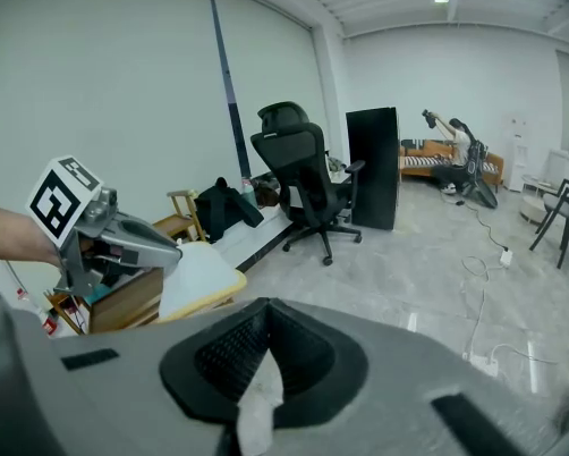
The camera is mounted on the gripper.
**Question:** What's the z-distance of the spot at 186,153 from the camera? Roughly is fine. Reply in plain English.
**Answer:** The spot at 186,153 has a depth from the camera of 1.0 meters.

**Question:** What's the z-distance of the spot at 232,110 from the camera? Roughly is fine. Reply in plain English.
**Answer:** The spot at 232,110 has a depth from the camera of 1.2 meters.

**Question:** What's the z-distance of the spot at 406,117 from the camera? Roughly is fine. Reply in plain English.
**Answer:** The spot at 406,117 has a depth from the camera of 2.5 meters.

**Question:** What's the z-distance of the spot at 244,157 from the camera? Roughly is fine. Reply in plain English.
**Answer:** The spot at 244,157 has a depth from the camera of 1.4 meters.

